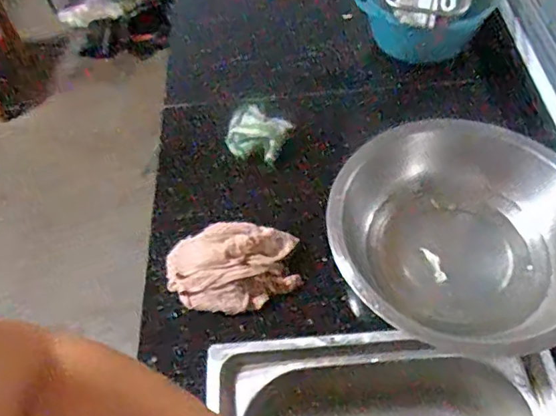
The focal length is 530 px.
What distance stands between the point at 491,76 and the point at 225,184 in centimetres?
42.3

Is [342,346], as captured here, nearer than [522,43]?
Yes

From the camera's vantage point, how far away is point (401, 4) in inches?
30.46

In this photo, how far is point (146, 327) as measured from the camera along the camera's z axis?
26.50 inches

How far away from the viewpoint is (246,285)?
65.1 centimetres

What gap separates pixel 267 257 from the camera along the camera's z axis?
26.33 inches

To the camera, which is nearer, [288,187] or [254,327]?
[254,327]

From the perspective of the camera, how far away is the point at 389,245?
70.4 cm

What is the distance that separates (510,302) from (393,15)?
0.446 meters

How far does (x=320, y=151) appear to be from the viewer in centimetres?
83.4

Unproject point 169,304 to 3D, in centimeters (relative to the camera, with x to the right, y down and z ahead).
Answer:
(-13.6, 12.2, 67.6)

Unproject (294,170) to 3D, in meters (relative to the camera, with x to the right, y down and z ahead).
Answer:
(0.025, -0.059, 0.830)

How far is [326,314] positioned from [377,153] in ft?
0.720

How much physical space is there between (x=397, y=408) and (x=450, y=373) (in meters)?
0.091

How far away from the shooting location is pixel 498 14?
818 mm

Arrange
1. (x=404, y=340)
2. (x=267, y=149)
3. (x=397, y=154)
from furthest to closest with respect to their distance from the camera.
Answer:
(x=267, y=149) > (x=397, y=154) > (x=404, y=340)

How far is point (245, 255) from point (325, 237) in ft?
0.335

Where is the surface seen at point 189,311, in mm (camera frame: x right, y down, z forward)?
(-108, 127, 659)

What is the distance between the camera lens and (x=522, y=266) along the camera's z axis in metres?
0.659

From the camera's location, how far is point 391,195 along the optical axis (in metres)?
0.710

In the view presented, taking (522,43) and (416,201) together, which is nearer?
(416,201)

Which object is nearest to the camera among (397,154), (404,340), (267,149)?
(404,340)

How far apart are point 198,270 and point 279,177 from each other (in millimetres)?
233
